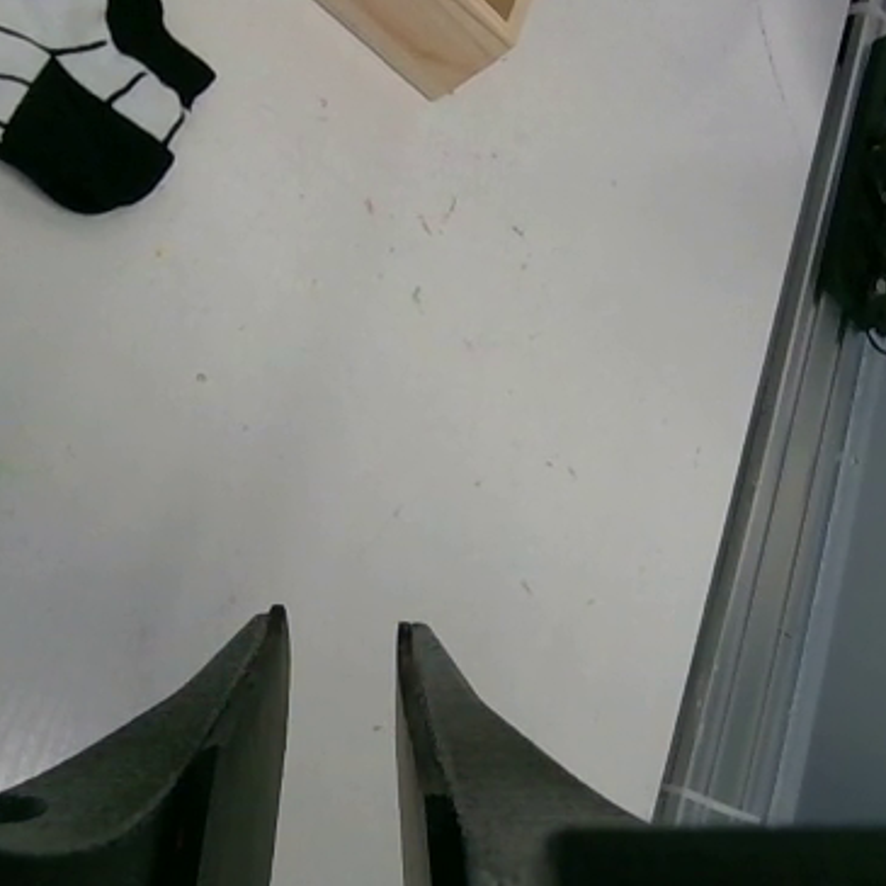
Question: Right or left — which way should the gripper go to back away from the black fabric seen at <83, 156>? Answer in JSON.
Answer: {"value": "right"}

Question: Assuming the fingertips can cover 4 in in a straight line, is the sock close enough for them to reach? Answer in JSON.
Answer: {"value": false}

